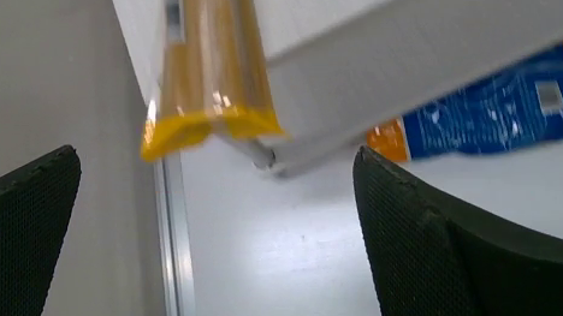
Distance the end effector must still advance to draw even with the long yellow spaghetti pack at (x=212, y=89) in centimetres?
9.3

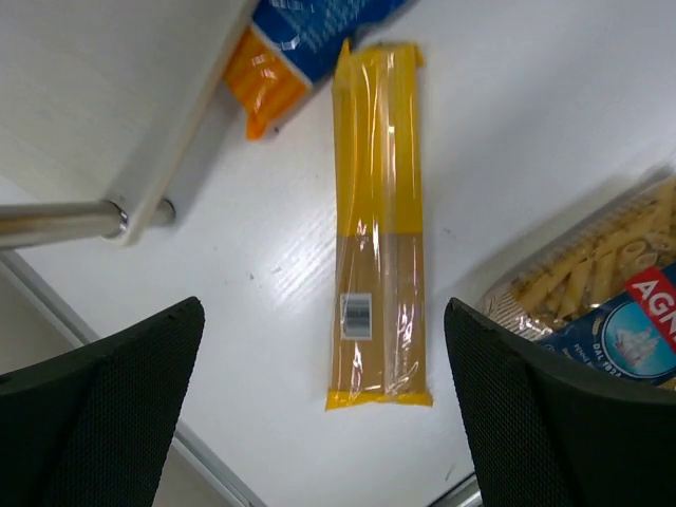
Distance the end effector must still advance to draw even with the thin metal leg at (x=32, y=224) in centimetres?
7.6

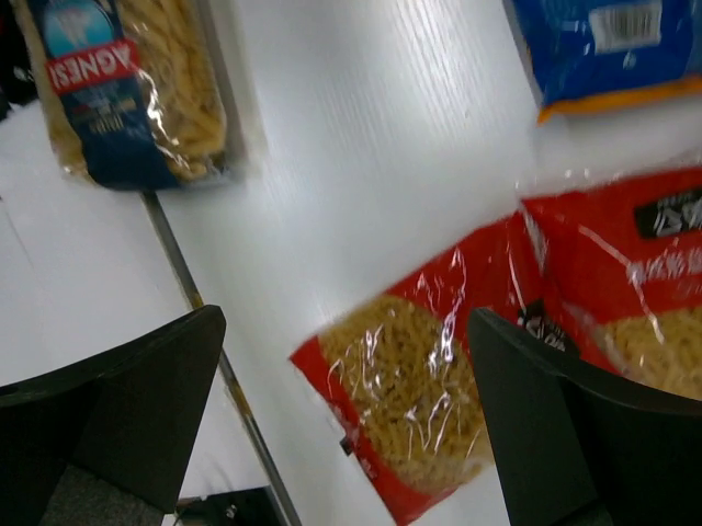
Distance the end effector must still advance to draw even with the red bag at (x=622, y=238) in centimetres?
10.5

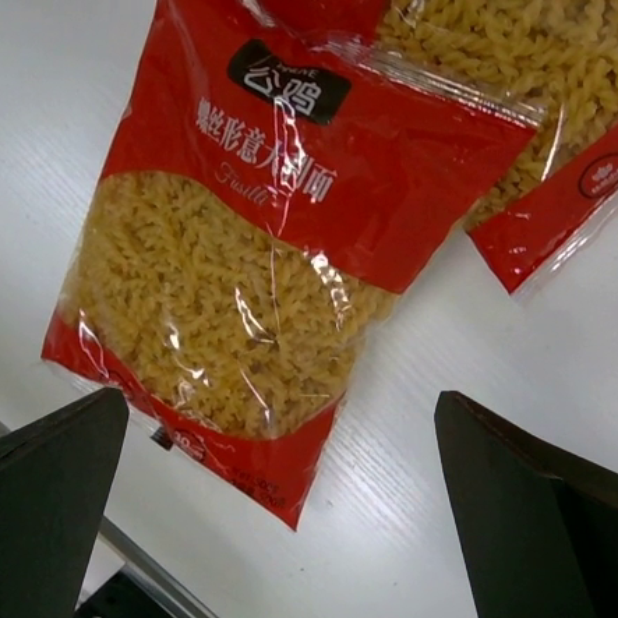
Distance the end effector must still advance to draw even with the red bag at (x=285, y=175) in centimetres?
11.0

